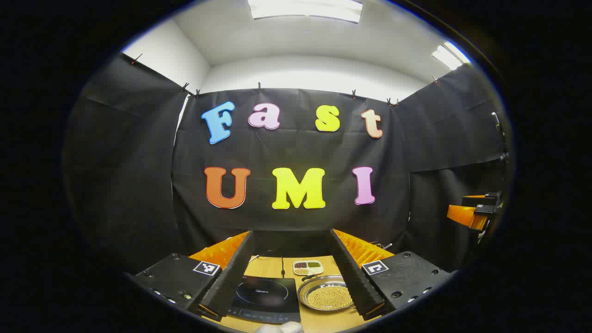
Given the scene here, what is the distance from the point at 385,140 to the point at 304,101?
697mm

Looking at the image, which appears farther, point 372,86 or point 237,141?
point 372,86

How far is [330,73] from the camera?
4.193ft

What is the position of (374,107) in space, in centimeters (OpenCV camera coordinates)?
(67.2, -57.9, 100.7)

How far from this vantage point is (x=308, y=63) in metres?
1.375

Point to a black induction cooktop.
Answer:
(266, 298)

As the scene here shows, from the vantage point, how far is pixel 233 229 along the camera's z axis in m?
0.799

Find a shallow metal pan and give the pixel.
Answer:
(327,296)

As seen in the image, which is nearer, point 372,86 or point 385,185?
point 385,185

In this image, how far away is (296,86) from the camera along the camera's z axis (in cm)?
115.6

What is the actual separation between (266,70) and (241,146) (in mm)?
1281

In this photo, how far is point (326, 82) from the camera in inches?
50.33

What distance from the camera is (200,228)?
757 mm

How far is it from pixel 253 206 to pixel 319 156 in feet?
1.798

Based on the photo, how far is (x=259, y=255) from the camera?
740 millimetres

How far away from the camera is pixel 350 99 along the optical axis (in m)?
1.011

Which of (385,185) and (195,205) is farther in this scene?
(385,185)

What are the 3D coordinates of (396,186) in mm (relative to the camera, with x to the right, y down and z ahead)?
(760, 148, 904)

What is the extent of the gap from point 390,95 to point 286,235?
71.49 inches
